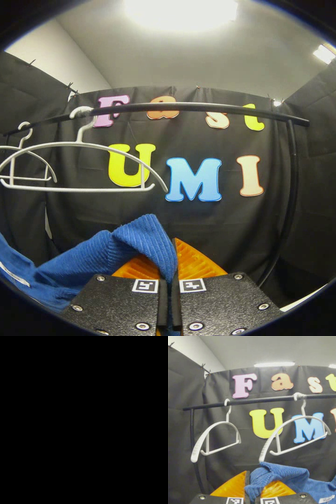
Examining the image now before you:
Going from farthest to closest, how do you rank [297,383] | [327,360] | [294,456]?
[327,360] → [297,383] → [294,456]

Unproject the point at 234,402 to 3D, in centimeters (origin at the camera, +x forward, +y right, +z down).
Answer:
(41.9, -6.9, -7.9)

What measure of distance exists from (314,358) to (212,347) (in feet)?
8.778

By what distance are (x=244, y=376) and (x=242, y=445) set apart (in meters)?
0.919

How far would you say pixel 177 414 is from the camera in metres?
0.842

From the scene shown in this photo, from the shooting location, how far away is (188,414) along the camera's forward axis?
97.8 centimetres

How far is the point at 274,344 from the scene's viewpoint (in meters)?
2.024

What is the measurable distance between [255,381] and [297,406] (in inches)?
23.36

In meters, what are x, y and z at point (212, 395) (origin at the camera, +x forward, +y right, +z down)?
(1.224, -0.475, -0.322)

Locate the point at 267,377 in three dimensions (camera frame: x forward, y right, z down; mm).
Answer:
(1204, 185, -578)

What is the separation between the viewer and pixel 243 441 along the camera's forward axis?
97.2 cm

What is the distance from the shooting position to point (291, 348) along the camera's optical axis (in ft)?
6.582

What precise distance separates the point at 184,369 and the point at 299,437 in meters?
1.474

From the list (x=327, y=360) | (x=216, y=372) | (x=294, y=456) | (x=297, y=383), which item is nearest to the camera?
(x=294, y=456)

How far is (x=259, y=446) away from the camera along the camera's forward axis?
3.048 feet

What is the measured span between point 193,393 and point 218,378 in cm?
40.6

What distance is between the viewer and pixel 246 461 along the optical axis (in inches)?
35.29

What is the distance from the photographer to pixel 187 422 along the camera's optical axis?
0.939m

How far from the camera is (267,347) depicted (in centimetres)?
213.5

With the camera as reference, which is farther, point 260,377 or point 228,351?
point 228,351

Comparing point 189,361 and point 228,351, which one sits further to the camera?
point 228,351

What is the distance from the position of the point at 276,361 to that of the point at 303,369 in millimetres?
1985

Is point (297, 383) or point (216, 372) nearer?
point (297, 383)
